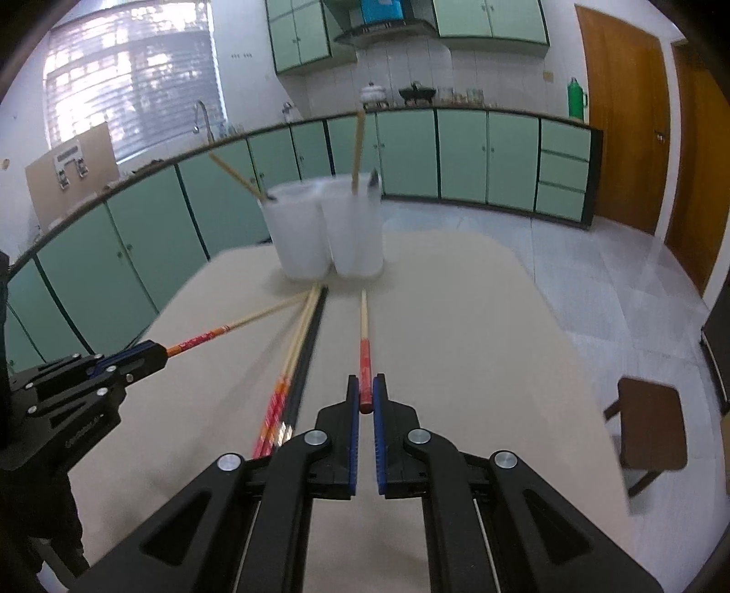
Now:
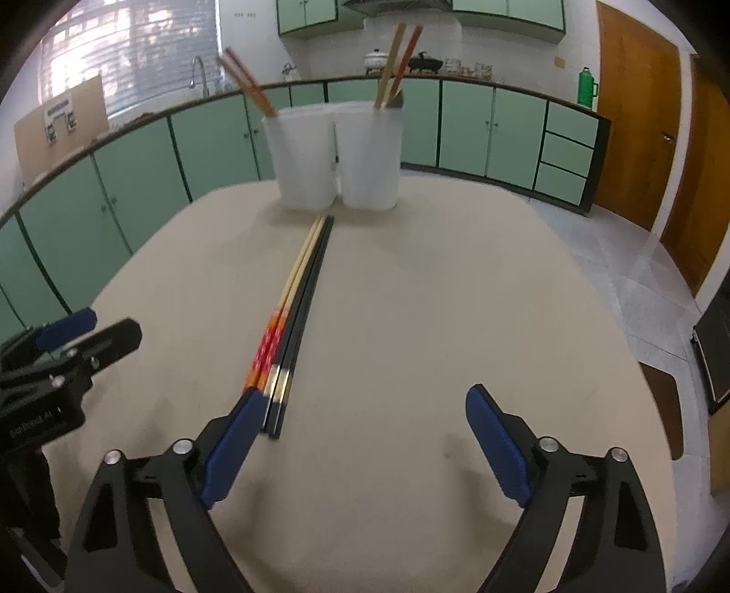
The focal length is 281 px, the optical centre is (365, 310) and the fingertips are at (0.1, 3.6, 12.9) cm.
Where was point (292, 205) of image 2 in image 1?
[292, 275]
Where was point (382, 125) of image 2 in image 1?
[360, 205]
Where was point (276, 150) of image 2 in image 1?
[272, 228]
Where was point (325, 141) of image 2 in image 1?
[314, 220]
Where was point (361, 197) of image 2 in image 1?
[350, 266]
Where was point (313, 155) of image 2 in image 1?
[305, 233]
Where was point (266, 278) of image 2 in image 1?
[273, 348]
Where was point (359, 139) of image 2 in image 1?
[343, 219]
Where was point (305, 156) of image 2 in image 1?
[297, 233]
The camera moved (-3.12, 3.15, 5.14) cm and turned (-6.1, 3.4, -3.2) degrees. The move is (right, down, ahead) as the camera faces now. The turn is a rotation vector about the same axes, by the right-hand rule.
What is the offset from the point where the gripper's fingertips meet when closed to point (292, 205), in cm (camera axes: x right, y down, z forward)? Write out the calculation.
In image 1: (292, 275)
Lens distortion: too large to triangulate
Estimated depth ~ 31.4 cm
Right of the camera ~ -8.8 cm
Down from the camera ~ -12.7 cm
Offset = (right, down, depth) - fingertips = (-8.8, -12.7, 31.4) - (0.1, 3.6, 12.9) = (-8.9, -16.3, 18.5) cm
Between the fingers? no
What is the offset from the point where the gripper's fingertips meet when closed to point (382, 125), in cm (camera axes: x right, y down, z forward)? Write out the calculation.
In image 1: (360, 205)
Lens distortion: too large to triangulate
Estimated depth ~ 22.8 cm
Right of the camera ~ 1.6 cm
Down from the camera ~ -17.9 cm
Offset = (right, down, depth) - fingertips = (1.6, -17.9, 22.8) - (0.1, 3.6, 12.9) = (1.5, -21.5, 9.9) cm
Between the fingers? no
